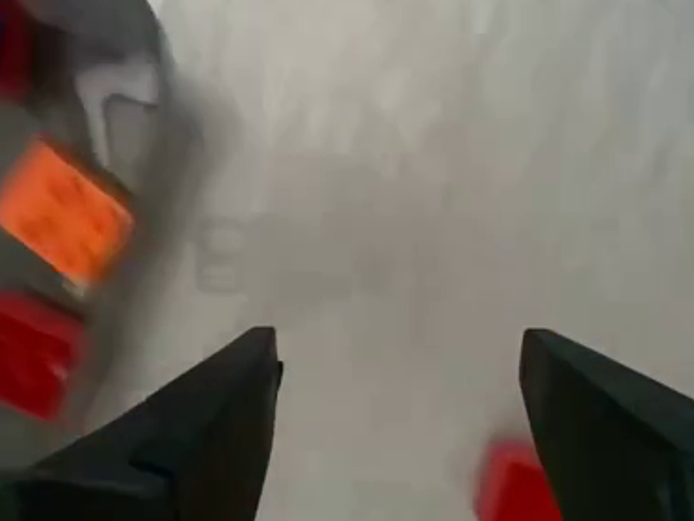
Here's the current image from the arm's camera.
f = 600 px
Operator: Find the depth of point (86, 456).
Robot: 2.4 inches.
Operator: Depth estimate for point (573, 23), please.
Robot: 9.4 inches.
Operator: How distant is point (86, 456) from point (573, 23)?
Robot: 9.5 inches.
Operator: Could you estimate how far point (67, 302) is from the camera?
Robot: 9.3 inches.
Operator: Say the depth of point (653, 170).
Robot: 9.9 inches.
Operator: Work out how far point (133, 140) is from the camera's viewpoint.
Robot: 9.1 inches.
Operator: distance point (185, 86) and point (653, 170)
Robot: 7.6 inches.
